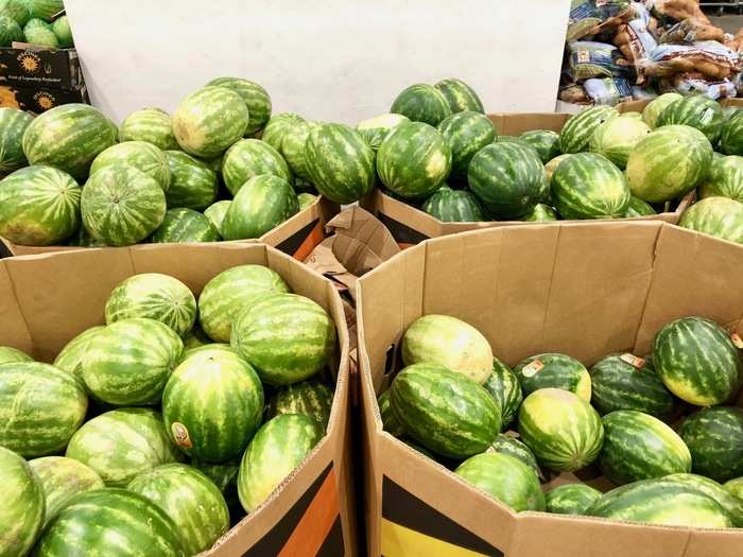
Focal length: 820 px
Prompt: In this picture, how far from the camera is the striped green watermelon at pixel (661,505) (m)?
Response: Roughly 1.70 meters.

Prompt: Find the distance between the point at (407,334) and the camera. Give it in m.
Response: 2.27 meters, roughly.

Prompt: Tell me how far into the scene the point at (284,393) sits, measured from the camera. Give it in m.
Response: The point at (284,393) sits about 2.08 meters away.

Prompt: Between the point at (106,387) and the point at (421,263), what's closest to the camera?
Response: The point at (106,387) sits closer.

